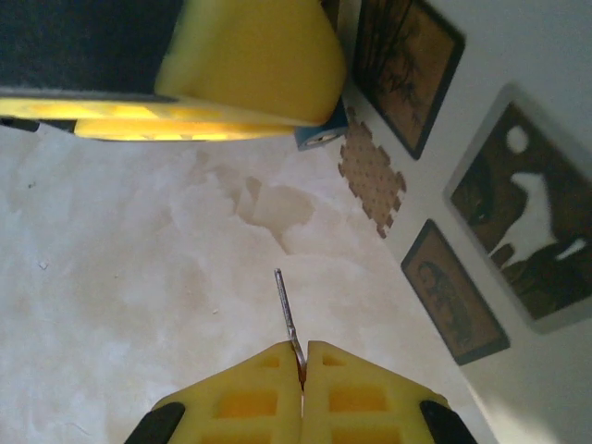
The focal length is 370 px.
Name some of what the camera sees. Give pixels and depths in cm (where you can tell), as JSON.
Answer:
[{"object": "small blue padlock", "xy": [324, 136], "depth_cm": 9.0}, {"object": "thin silver key", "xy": [285, 308]}]

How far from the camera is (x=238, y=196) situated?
0.178 meters

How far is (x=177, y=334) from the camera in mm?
159

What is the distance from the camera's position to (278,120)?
0.070 m

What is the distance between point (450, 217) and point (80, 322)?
174mm

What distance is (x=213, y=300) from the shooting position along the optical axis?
161 mm

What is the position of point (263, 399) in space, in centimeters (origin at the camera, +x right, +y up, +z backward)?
(-0.6, -3.4, -7.1)

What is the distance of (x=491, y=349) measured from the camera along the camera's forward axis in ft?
0.233

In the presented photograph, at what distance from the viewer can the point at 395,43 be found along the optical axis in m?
0.064

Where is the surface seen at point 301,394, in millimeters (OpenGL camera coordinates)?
(1, -31, -67)

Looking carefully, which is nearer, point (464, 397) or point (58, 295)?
point (464, 397)

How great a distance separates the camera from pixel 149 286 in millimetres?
171

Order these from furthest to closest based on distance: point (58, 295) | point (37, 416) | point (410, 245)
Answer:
point (58, 295)
point (37, 416)
point (410, 245)

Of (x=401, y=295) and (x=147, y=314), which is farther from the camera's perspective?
(x=147, y=314)

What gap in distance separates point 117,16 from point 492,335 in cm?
8.2

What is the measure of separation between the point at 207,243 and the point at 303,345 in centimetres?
6.6

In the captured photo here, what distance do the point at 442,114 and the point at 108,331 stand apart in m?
0.169

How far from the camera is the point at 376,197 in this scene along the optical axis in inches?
4.14
